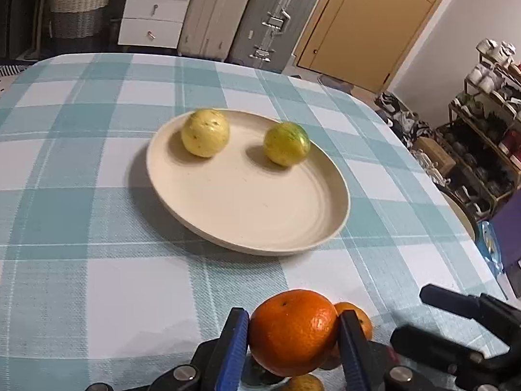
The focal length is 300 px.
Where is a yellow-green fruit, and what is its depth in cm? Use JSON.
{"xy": [287, 143], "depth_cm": 32.4}
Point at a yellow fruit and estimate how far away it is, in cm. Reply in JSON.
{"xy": [205, 133], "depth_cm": 27.7}
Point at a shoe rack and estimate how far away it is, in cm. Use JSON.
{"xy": [504, 140], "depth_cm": 142.4}
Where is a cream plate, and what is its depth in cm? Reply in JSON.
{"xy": [253, 212], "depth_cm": 29.4}
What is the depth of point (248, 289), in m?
0.243
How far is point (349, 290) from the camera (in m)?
0.286
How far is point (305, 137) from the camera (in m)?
0.331
